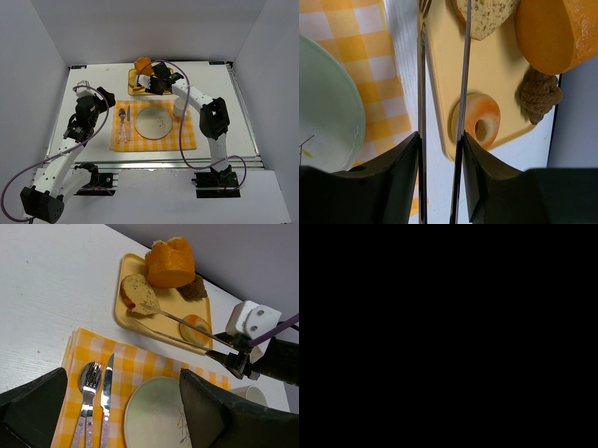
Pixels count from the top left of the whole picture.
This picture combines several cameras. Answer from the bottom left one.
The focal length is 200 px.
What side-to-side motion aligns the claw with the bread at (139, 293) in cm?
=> right 2.8 cm
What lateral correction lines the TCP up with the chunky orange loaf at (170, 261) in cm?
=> right 9.5 cm
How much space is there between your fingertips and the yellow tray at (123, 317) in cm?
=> ~33.1 cm
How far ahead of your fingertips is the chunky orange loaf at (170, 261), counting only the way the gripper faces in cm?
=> ~35.6 cm
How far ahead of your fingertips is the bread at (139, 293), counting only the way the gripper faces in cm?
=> ~32.9 cm
